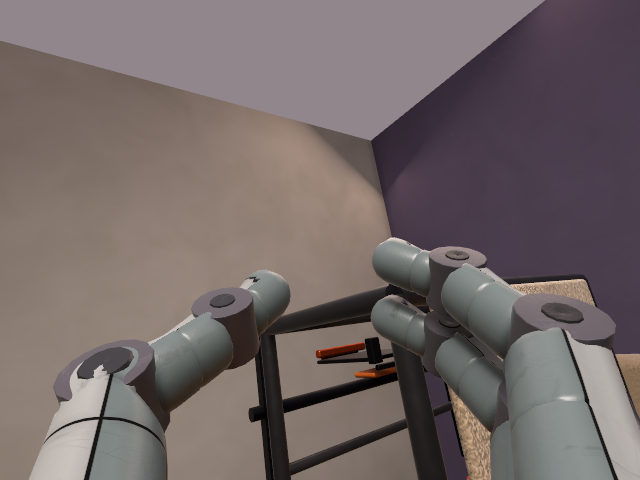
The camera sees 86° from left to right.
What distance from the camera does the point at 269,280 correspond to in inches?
4.66

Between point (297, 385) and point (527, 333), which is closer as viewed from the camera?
point (527, 333)

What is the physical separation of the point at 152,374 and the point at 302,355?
2.096m

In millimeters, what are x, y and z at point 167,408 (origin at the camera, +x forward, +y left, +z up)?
(83, 37, -41)

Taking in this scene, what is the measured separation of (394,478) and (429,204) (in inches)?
72.57

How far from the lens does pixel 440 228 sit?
246.5cm

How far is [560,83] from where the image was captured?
1.867 metres

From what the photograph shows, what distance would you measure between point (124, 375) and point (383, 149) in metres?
3.063

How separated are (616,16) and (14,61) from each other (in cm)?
297.9

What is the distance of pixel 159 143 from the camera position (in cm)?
198.2

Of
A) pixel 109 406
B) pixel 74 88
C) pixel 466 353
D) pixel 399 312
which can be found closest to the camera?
pixel 109 406

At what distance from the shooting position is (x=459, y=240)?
7.667 feet

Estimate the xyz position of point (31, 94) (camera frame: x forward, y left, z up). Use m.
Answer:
(1.694, 1.429, 0.721)

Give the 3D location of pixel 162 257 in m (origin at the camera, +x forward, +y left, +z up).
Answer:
(1.796, 0.827, -0.092)

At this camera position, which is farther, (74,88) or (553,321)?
(74,88)

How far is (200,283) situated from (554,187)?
6.582 feet

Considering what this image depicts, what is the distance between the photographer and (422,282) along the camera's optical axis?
0.340 feet

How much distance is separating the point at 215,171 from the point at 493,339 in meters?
2.209

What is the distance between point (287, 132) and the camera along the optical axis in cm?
256.7

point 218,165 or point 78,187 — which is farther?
point 218,165

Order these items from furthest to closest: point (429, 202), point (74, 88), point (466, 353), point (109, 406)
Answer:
point (429, 202), point (74, 88), point (466, 353), point (109, 406)

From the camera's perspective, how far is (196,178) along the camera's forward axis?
80.41 inches

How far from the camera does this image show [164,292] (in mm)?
1748
